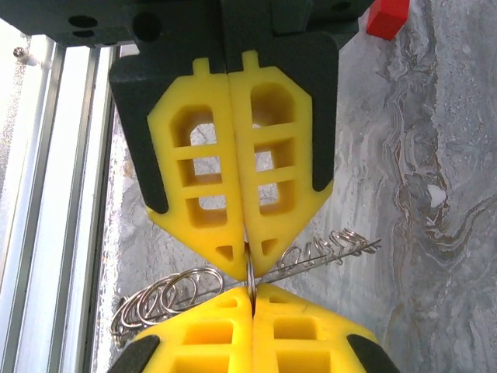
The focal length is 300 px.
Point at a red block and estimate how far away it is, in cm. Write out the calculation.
Position in the image: (389, 15)
Edge pixels: (368, 15), (406, 21)
Apparent span = √((406 − 368)² + (21 − 15)²) = 38 px
Physical span ≈ 3.7 cm
Distance from the camera = focal length × physical span ÷ apparent span = 300 × 3.7 ÷ 38 = 29.2 cm
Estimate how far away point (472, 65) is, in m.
0.33
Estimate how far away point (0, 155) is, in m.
0.24
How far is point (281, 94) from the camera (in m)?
0.07
